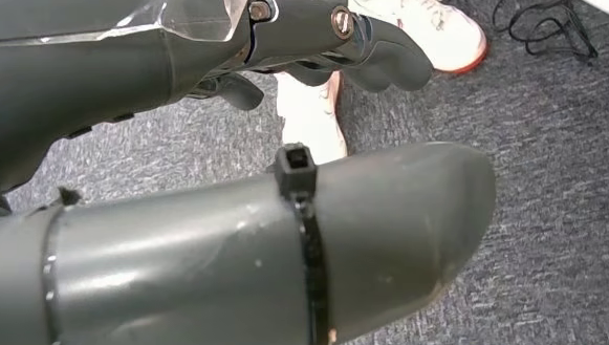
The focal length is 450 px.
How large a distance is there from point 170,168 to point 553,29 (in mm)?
708

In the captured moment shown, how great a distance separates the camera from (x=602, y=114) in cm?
59.5

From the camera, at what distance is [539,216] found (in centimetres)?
57.8

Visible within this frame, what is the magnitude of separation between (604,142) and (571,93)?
84mm

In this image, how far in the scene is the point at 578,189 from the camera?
57.1 centimetres

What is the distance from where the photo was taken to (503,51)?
2.282 ft

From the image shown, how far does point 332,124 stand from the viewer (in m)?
0.733

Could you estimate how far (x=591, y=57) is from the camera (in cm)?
63.4

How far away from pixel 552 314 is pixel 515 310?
0.136ft

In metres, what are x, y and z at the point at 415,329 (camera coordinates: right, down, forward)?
(0.147, 0.208, 0.587)

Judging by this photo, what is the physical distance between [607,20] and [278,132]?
536 mm

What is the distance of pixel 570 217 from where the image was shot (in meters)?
0.561

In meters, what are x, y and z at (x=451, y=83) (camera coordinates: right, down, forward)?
(0.232, -0.140, 0.714)

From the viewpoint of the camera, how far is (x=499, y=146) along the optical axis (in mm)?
640

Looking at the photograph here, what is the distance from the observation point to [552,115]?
62.3 centimetres

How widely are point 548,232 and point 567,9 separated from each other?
1.137 feet

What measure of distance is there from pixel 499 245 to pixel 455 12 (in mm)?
379

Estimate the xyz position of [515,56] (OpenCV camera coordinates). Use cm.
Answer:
(31.9, -17.6, 68.4)
